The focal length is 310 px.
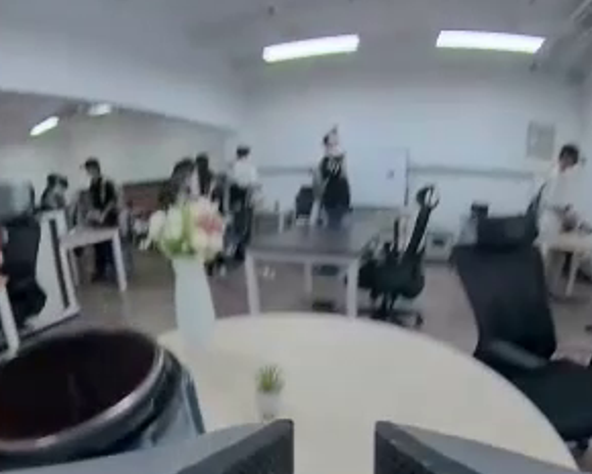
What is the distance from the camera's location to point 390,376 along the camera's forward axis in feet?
1.919

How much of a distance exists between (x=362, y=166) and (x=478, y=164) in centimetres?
184.9

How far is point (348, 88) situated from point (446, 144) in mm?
1825

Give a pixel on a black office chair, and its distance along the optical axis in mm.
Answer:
(546, 346), 1062 mm

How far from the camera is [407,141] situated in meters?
4.634

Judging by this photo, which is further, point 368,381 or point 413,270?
point 413,270

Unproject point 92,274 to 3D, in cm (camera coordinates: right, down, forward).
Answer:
(-312.9, 51.0, 434.3)

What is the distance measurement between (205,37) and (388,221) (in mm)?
3973

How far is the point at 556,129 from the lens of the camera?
3705 mm

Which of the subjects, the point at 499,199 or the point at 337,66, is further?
the point at 337,66

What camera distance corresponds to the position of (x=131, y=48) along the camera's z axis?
3.341m

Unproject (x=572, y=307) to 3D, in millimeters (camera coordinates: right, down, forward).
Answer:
(2952, 690, 2470)

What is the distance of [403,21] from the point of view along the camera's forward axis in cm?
364.1

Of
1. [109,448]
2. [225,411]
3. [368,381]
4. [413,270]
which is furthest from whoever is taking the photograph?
[413,270]

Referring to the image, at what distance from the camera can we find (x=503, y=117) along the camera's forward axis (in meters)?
3.997

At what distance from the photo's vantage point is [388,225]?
14.747 feet

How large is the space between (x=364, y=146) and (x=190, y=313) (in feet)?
15.365

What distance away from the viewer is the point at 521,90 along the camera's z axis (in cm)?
381.2
